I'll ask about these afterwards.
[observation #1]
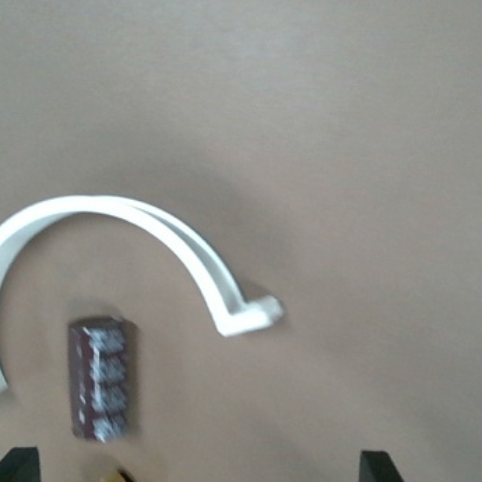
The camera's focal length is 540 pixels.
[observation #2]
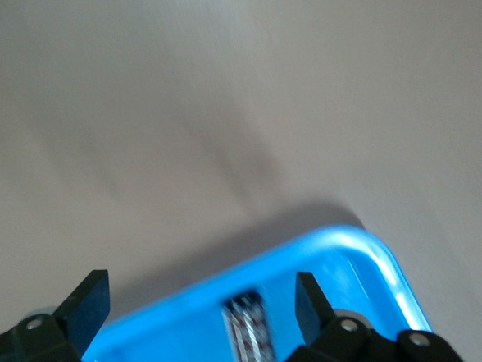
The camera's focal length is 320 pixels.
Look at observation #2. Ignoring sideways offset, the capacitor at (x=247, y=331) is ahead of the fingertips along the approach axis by 38 mm.
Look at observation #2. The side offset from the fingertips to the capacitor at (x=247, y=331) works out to 26 mm to the right.
